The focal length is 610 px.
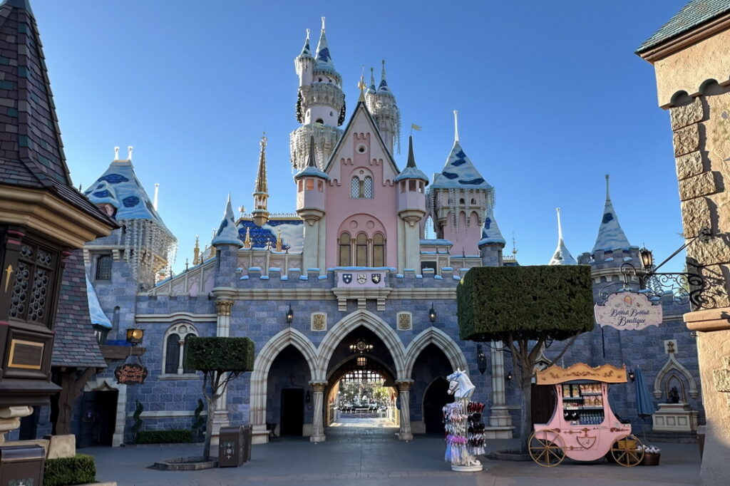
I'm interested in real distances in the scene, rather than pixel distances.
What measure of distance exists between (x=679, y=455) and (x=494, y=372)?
6932 mm

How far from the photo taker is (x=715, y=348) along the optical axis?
7805 millimetres

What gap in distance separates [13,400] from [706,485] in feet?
27.3

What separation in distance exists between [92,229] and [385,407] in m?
50.5

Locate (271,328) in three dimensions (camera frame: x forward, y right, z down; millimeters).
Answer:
(22125, -3420, 3108)

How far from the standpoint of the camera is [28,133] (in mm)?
6762

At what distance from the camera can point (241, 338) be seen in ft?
52.3

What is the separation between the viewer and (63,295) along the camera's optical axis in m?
12.2

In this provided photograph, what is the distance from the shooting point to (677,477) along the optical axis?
11906 millimetres

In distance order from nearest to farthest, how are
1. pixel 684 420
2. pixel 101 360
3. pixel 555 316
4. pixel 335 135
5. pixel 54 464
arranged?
pixel 54 464 < pixel 101 360 < pixel 555 316 < pixel 684 420 < pixel 335 135

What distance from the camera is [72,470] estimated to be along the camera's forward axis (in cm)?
909

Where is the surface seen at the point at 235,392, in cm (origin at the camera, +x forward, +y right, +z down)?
(2139, -456, 527)

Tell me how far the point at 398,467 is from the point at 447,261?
16.8 metres

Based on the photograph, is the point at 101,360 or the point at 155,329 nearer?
the point at 101,360

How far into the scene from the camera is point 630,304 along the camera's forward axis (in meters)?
10.9

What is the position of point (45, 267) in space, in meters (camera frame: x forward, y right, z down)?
(6.78, -3.57, 0.27)

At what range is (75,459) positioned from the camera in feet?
30.0

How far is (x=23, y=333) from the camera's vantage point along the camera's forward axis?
621 cm

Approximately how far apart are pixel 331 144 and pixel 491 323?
27.9 meters

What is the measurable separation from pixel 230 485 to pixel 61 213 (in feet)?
24.6

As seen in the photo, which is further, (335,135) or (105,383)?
(335,135)

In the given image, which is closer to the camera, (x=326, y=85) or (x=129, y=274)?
(x=129, y=274)

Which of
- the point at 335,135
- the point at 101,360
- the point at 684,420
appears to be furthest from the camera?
the point at 335,135
